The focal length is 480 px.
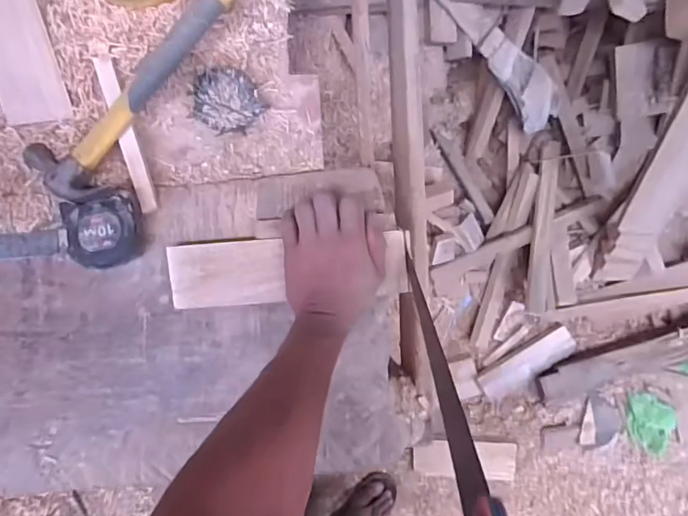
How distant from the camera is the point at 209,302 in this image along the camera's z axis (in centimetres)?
53.5

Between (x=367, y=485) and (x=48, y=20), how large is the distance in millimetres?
1257

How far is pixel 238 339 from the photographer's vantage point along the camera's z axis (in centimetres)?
56.1

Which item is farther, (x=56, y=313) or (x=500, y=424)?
(x=500, y=424)

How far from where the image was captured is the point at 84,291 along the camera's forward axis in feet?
1.780

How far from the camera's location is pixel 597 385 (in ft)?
4.021

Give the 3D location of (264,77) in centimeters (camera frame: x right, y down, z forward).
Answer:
(-10.1, -23.0, 59.0)

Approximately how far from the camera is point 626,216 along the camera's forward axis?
1.105 m

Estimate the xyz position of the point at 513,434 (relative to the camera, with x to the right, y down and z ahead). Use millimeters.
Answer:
(431, 451, 1276)

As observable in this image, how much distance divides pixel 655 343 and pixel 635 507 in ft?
1.541

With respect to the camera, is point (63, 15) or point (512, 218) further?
point (512, 218)

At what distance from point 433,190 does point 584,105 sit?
536mm

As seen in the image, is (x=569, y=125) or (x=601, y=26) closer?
(x=601, y=26)

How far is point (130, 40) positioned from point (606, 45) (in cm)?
106.7

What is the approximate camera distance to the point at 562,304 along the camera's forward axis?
116.6 centimetres

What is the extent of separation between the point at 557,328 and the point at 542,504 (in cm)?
49.7

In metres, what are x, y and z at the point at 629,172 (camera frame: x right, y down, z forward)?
(0.720, -0.218, 1.255)

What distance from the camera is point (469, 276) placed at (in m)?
1.164

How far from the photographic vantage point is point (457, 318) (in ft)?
3.975

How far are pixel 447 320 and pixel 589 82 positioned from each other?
2.283 ft

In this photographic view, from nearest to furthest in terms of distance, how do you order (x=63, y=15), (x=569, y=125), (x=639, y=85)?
(x=63, y=15), (x=639, y=85), (x=569, y=125)

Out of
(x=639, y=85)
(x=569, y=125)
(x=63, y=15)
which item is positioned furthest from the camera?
(x=569, y=125)

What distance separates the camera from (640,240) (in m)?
1.163
